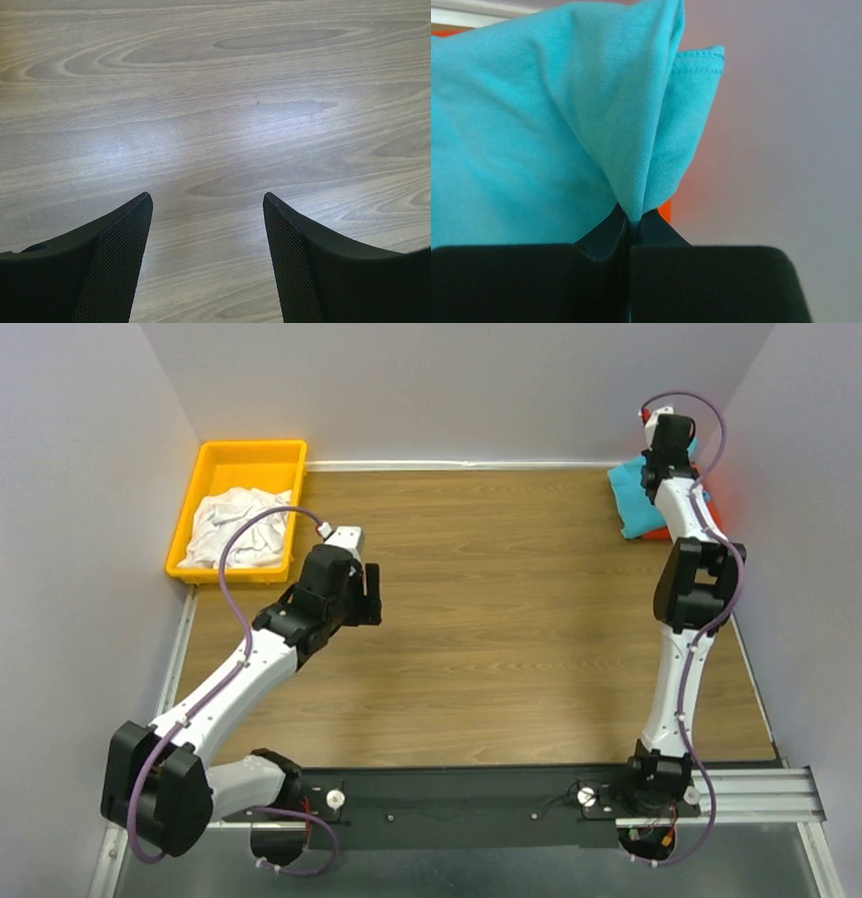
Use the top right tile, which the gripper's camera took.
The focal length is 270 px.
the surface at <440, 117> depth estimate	155 mm
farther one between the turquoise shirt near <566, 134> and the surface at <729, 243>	the surface at <729, 243>
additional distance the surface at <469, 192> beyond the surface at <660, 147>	36 mm
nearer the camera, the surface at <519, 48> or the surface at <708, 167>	the surface at <519, 48>
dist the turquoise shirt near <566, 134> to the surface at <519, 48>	58 mm
